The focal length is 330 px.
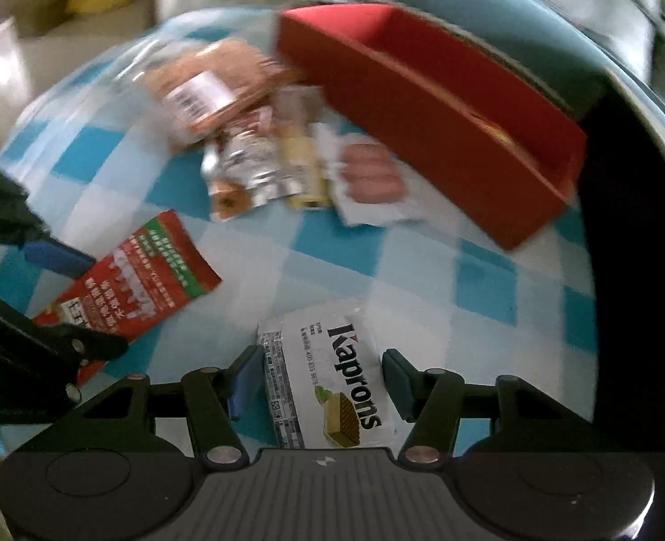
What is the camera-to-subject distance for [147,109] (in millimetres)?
234

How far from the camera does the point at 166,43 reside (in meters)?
0.25

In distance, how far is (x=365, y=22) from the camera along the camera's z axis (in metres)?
0.32

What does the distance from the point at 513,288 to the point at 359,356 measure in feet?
0.48

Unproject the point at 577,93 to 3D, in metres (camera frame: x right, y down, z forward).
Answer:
(0.342, -0.251, 0.316)

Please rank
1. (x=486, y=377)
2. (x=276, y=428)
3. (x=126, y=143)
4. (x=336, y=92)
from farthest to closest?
(x=336, y=92), (x=126, y=143), (x=486, y=377), (x=276, y=428)

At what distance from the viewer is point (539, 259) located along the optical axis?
23.0 centimetres

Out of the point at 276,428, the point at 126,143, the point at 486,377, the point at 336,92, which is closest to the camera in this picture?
the point at 276,428

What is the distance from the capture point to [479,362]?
186 mm

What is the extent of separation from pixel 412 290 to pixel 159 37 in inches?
16.46

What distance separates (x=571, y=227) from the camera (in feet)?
0.86

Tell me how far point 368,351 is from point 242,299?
0.08 metres

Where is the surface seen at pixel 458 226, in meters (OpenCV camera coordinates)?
(0.092, -0.032, 0.228)

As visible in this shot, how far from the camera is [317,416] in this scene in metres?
0.12

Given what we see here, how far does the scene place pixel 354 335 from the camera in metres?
0.14

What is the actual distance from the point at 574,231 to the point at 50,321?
1.412ft

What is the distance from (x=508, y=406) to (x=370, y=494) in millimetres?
44

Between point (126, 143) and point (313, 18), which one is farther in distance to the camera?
point (313, 18)

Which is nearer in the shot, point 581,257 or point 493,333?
point 493,333

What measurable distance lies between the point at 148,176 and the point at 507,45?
0.44m

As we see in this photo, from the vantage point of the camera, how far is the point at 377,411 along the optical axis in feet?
0.40

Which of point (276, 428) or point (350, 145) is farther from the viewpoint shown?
point (350, 145)

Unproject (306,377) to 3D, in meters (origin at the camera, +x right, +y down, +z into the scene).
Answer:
(-0.010, 0.043, 0.130)
